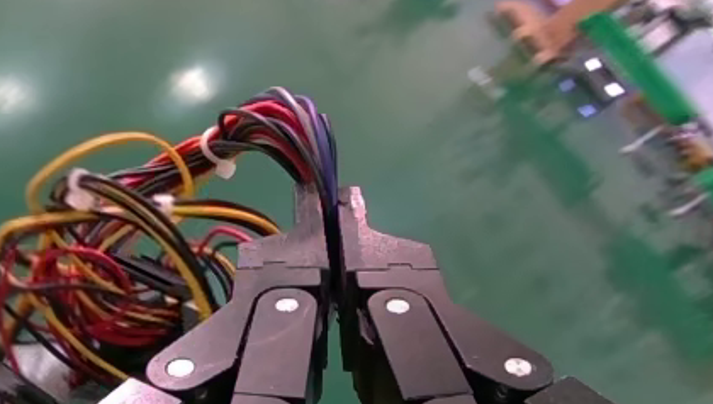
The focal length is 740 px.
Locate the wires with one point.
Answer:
(117, 238)

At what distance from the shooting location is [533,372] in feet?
0.34

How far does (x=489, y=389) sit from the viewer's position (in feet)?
0.33

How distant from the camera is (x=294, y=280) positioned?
12.4 centimetres

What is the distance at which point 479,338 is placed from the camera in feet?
0.36

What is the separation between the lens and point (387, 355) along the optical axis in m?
0.10

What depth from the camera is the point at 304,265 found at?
0.426 ft

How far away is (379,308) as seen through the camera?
11.5 centimetres
